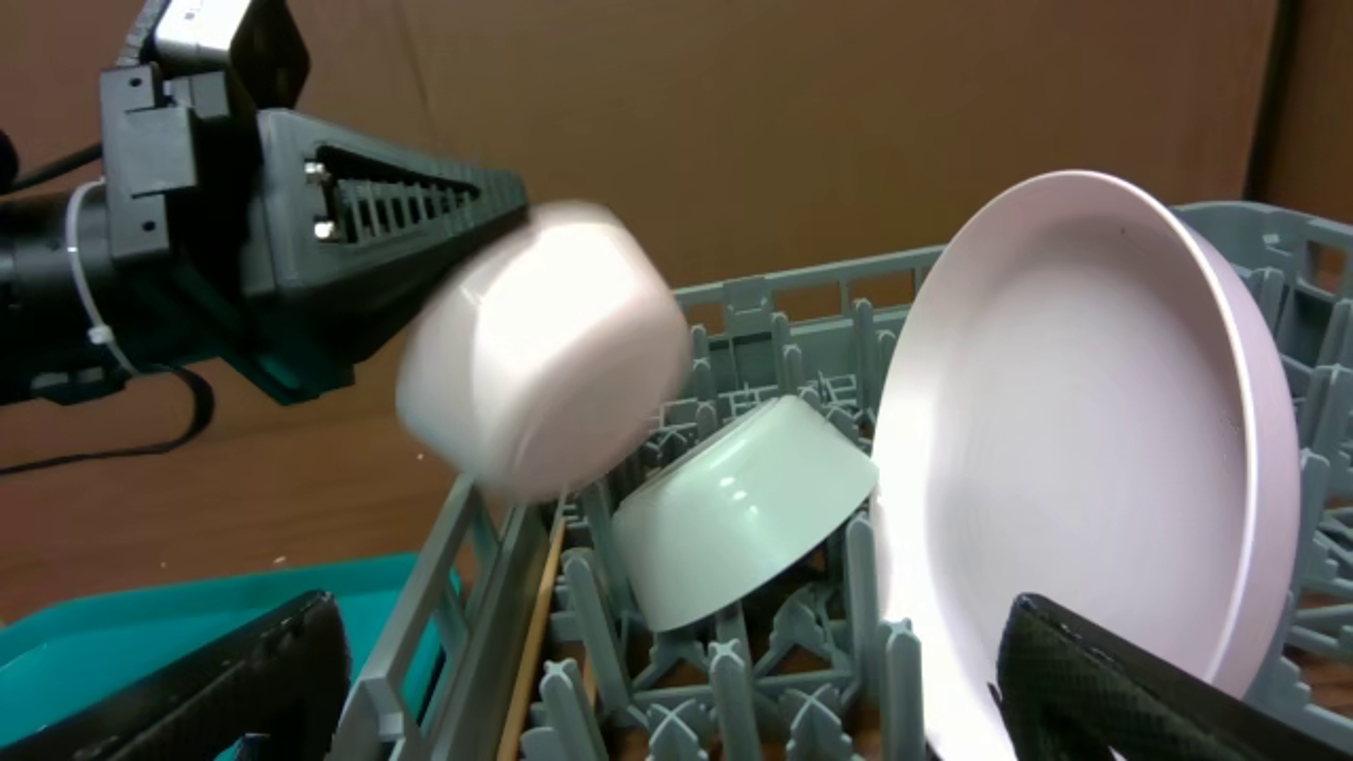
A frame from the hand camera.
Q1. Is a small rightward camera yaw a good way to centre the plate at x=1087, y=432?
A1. yes

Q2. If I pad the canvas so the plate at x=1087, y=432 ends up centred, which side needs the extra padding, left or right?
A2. right

